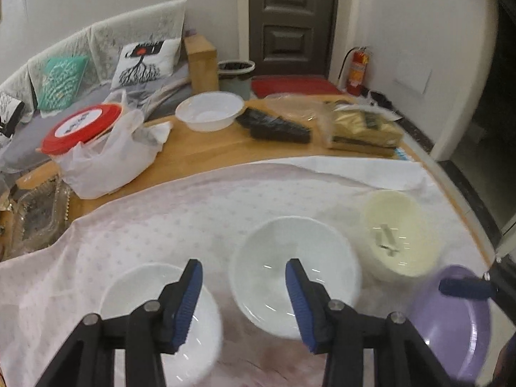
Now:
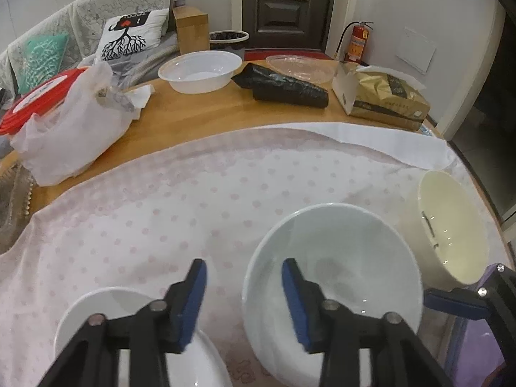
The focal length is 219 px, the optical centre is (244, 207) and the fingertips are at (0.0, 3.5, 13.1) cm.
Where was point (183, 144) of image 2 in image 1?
[197, 174]
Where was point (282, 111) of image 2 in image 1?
[273, 148]
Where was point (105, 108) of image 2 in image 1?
[136, 142]
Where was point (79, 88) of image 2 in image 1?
[119, 128]
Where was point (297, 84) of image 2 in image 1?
[285, 125]
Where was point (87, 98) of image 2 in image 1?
[125, 135]
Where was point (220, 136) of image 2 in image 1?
[224, 169]
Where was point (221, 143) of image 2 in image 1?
[225, 174]
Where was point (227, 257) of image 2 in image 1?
[226, 254]
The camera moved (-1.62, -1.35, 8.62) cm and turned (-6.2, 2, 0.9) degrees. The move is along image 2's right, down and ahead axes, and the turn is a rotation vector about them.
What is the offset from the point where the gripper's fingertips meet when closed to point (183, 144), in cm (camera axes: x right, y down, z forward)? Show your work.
Match in image 1: (197, 174)
Lens distortion: small
Corrected for the turn = (197, 174) rotated by (6.2, -2, -0.9) degrees = (187, 150)
Shift in y = 150 − 144 = 6 px, too small to triangulate
Estimated depth ≈ 23.2 cm
Right of the camera ≈ -6.9 cm
Down from the camera ≈ -7.1 cm
From the fingertips = (right, down, depth) − fingertips = (-6.9, -7.1, 23.2) − (0.0, 3.5, 13.1) = (-6.9, -10.6, 10.1) cm
Between the fingers? no
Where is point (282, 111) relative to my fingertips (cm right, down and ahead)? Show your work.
Match in image 1: (273, 148)
Lens distortion: too large to triangulate
Estimated depth ≈ 29.0 cm
Right of the camera ≈ 5.5 cm
Down from the camera ≈ -13.8 cm
From the fingertips = (right, down, depth) − fingertips = (5.5, -13.8, 29.0) − (0.0, 3.5, 13.1) = (5.5, -17.3, 15.9) cm
Between the fingers? no
